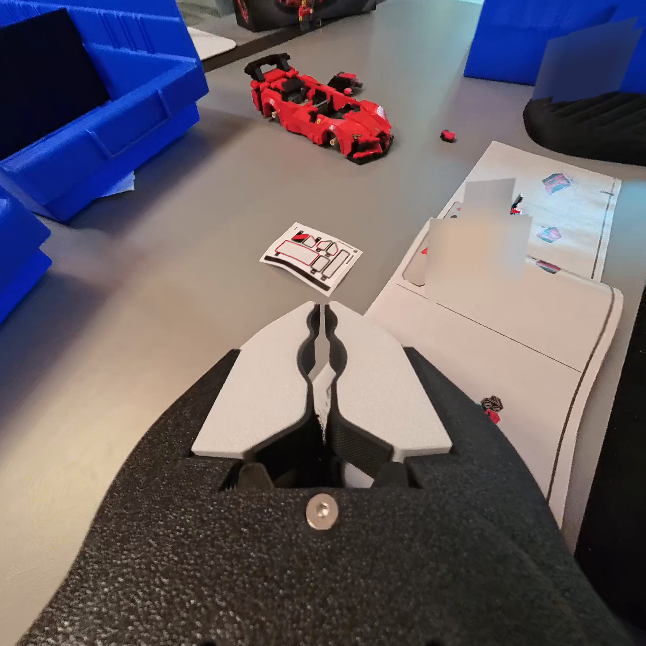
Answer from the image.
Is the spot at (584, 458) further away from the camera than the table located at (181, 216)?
Nope.
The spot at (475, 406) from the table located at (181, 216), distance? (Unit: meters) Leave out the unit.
0.261
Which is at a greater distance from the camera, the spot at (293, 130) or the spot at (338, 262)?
spot at (293, 130)
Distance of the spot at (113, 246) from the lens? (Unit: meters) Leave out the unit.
0.220
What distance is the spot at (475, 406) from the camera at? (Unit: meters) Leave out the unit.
0.074
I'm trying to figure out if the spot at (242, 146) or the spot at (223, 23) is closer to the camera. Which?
spot at (242, 146)
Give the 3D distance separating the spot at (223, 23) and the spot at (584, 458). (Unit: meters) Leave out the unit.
0.804
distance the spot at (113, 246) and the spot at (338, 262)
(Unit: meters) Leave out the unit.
0.183
